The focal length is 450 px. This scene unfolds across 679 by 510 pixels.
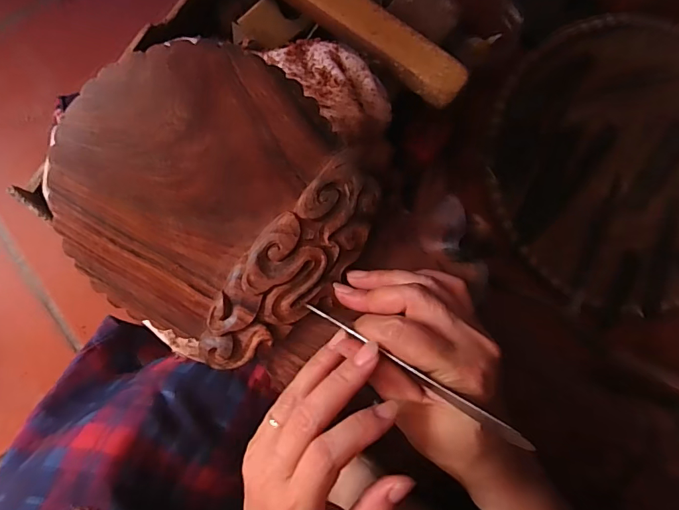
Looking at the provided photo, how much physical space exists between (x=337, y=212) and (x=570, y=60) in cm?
45.0

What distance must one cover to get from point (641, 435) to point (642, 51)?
0.459m

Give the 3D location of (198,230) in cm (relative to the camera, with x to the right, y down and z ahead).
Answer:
(-8.7, -1.5, 26.5)

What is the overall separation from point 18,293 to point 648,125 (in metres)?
0.768

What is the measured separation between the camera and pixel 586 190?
577mm

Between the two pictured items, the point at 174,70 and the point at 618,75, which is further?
the point at 618,75

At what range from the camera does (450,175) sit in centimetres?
53.5

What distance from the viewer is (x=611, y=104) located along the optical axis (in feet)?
1.922

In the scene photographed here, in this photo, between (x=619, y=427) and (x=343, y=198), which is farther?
(x=619, y=427)

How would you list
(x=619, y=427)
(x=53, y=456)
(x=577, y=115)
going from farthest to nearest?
(x=577, y=115), (x=619, y=427), (x=53, y=456)

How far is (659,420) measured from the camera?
14.84 inches

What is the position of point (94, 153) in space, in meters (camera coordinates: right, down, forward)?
(-0.144, -0.059, 0.248)

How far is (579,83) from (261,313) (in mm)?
513

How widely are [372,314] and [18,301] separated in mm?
423

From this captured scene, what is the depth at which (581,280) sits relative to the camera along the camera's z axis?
0.547 metres

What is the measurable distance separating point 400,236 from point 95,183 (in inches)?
7.67

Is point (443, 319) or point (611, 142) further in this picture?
point (611, 142)

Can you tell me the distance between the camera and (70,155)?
24.7 centimetres

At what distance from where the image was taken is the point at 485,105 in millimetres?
527

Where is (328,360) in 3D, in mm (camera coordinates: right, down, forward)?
(-8, 59, 257)

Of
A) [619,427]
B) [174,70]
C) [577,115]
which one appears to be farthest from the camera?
[577,115]

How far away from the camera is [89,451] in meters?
0.308

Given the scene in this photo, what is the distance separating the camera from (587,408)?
366 mm
